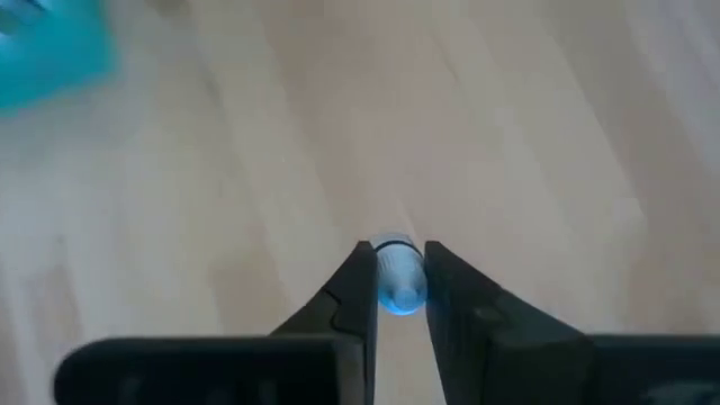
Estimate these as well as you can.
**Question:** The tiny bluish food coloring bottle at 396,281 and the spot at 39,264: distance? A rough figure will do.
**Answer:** 279mm

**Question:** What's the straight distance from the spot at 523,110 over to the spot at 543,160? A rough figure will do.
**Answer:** 36mm

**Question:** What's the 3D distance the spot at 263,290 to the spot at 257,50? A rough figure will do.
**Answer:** 170mm

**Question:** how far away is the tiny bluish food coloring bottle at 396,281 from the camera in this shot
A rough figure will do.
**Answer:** 93mm

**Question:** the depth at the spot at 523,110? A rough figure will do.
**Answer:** 244mm

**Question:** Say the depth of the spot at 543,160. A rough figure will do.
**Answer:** 239mm

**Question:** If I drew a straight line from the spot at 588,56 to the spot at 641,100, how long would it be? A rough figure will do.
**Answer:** 45mm

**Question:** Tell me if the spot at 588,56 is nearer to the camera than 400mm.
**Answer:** yes

